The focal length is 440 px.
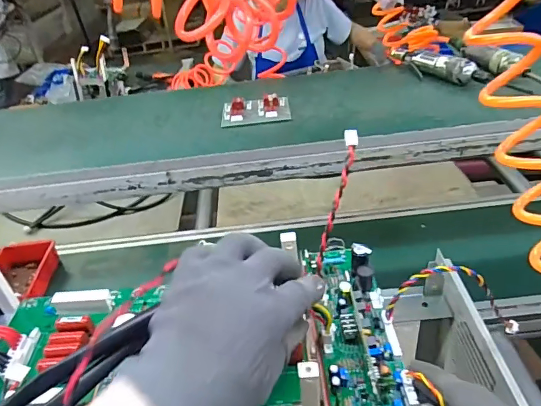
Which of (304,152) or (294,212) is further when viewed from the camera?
(294,212)

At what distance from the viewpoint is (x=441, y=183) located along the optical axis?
1194mm

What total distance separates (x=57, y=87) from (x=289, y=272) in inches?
65.38

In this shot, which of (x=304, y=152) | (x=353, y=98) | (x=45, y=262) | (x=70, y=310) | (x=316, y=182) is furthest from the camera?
(x=316, y=182)

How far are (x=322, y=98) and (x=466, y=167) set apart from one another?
0.760 m

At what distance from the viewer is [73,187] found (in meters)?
0.672

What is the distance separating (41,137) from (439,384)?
728 mm

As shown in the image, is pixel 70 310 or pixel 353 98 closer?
pixel 70 310

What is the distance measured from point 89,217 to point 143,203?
0.493ft

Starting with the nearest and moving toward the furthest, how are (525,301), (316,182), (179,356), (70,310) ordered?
(179,356) < (70,310) < (525,301) < (316,182)

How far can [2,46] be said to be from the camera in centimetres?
215.2

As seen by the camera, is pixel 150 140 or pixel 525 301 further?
pixel 525 301

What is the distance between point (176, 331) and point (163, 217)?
96.9cm

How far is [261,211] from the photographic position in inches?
46.57

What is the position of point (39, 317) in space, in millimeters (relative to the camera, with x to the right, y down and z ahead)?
(-219, 108, 417)

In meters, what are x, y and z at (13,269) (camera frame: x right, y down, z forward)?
(-0.603, 0.155, 1.032)

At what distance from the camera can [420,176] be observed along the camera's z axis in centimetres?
123.0

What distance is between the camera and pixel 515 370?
76.9cm

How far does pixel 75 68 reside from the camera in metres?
1.600

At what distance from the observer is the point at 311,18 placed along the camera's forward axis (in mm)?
1498

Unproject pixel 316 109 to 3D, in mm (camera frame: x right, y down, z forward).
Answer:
(78, -158, 748)

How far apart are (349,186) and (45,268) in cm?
78.9

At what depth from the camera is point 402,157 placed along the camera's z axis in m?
0.675
